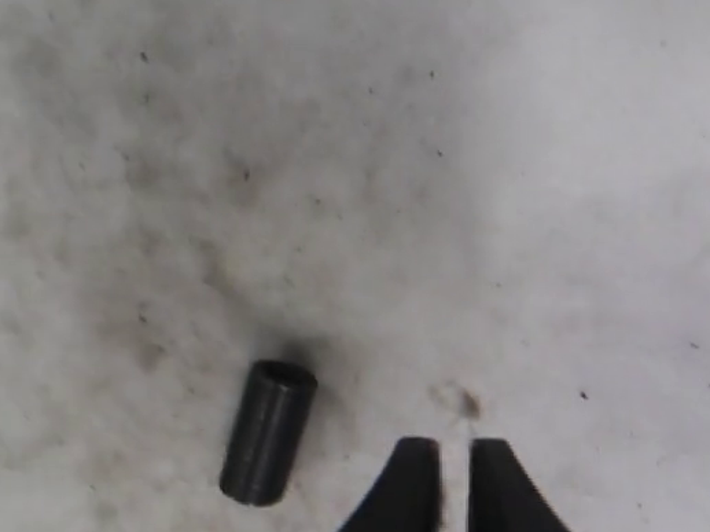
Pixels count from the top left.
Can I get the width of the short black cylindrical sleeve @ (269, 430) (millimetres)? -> Approx. 18 mm
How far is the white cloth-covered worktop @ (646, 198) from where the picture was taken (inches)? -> Approx. 6.9 in
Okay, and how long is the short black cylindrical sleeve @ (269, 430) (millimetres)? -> Approx. 38 mm
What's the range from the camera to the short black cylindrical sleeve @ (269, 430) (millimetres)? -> Approx. 176 mm
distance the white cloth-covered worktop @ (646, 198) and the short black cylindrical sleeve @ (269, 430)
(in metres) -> Approx. 0.114 m
